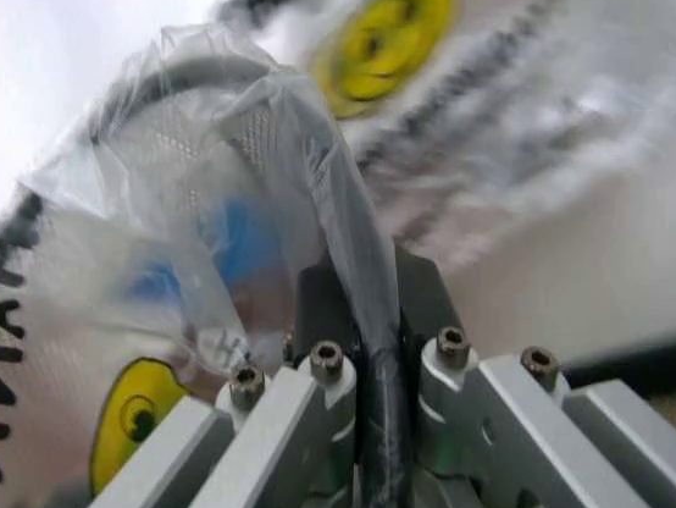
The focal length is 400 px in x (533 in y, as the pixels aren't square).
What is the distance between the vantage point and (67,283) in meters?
0.177

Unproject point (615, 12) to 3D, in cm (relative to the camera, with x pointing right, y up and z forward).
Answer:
(19.6, 12.8, 29.0)

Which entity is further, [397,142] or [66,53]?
[66,53]

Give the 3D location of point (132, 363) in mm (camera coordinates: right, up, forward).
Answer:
(-102, -41, 189)

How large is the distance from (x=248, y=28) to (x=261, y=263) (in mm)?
231

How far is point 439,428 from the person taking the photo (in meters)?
0.093

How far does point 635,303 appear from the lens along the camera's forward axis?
361mm

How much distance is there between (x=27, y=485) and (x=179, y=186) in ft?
0.444

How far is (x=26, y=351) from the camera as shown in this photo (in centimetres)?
17.7

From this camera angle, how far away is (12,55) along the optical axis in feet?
1.580

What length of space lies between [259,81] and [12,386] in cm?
16.3

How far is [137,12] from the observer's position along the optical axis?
41.0cm

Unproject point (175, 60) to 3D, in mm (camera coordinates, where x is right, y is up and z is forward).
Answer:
(-61, 55, 144)

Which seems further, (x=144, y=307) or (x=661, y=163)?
(x=661, y=163)

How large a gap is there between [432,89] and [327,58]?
0.090 meters

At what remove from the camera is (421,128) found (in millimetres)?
339

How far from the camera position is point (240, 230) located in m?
0.157

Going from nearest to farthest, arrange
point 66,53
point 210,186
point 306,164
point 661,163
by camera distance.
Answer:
1. point 306,164
2. point 210,186
3. point 661,163
4. point 66,53

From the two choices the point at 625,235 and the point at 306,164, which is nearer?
the point at 306,164

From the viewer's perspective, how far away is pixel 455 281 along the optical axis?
1.267 feet

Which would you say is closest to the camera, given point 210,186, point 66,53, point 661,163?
point 210,186

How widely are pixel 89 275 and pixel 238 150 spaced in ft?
0.306

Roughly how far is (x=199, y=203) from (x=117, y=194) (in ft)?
0.129
